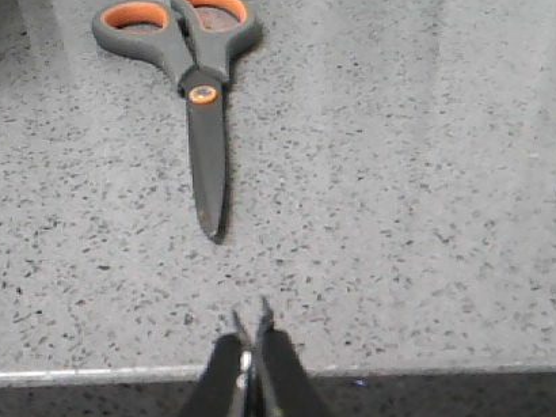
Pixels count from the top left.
Check whether the spot at pixel (380,117) lies at a greater depth than the spot at pixel (232,269). Answer: Yes.
What distance separates the spot at pixel (11,338) from the spot at pixel (185,137)? Answer: ~106 millimetres.
How far is the spot at pixel (11,338) from where the picture was taken? Answer: ~177 millimetres.
Find the depth of the spot at pixel (176,114). Answer: ~269 millimetres.
